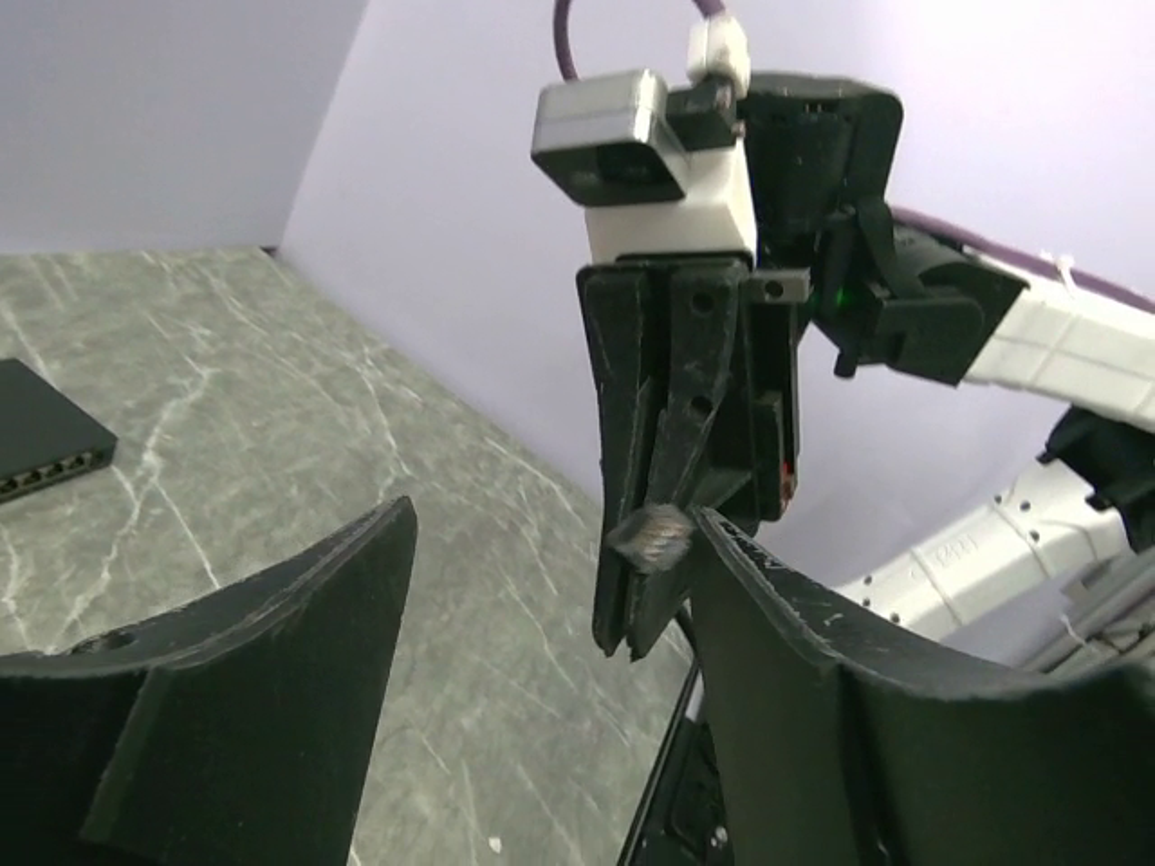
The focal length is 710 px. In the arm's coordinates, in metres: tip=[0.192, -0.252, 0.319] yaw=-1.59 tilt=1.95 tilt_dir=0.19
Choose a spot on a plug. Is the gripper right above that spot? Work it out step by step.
Plug: pixel (650, 534)
Where the gripper would land: below the image
Offset right in the image ≈ 0.018 m
Offset up in the image ≈ -0.007 m (measured parallel to the ground, though from here the point appears above the landing spot)
Image right, in the arm's axes = (cos(yaw), sin(yaw)) = (cos(-1.59), sin(-1.59)) = (-0.019, -1.000)
Image up, in the arm's axes = (-sin(yaw), cos(yaw)) = (1.000, -0.019)
Move = offset right * image right + offset up * image up = 0.018 * (-0.019, -1.000) + (-0.007) * (1.000, -0.019) = (-0.007, -0.018) m
New position = tip + move = (0.192, -0.252) + (-0.007, -0.018) = (0.185, -0.270) m
Length of the move = sqrt((-0.007)^2 + (-0.018)^2) = 0.019 m
Lined up (within 0.02 m)? 0.019 < 0.02, so yes
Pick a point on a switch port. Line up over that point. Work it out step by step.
Switch port: pixel (47, 473)
Where the gripper would land: below the image
Offset right in the image ≈ -0.232 m
Offset up in the image ≈ 0.262 m
Image right, in the arm's axes = (cos(yaw), sin(yaw)) = (cos(-1.59), sin(-1.59)) = (-0.019, -1.000)
Image up, in the arm's axes = (-sin(yaw), cos(yaw)) = (1.000, -0.019)
Move = offset right * image right + offset up * image up = -0.232 * (-0.019, -1.000) + 0.262 * (1.000, -0.019) = (0.266, 0.227) m
New position = tip + move = (0.192, -0.252) + (0.266, 0.227) = (0.458, -0.025) m
Length of the move = sqrt(0.266^2 + 0.227^2) = 0.350 m
Lined up to begin with (within 0.02 m)? 0.350 >= 0.02, so no
